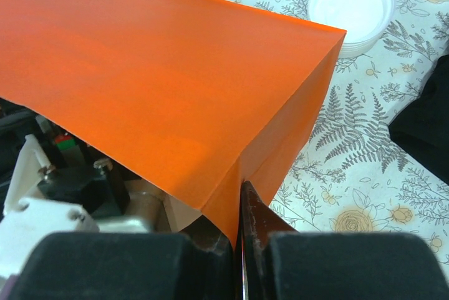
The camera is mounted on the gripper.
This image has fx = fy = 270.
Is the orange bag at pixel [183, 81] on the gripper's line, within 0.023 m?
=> no
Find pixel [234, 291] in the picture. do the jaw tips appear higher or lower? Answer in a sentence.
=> In the picture, the jaw tips appear higher than pixel [234, 291].
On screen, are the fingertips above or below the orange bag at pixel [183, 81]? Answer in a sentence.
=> In the picture, the fingertips are below the orange bag at pixel [183, 81].
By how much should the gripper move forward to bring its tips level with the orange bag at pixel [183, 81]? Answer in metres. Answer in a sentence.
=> For the fingertips to be even with the orange bag at pixel [183, 81], the arm must advance 0.027 m.
